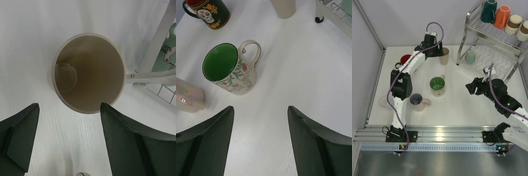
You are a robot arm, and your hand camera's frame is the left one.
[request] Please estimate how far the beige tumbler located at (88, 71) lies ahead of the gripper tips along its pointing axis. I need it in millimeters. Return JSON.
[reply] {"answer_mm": 92}
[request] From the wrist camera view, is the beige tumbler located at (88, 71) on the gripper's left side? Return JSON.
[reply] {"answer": false}
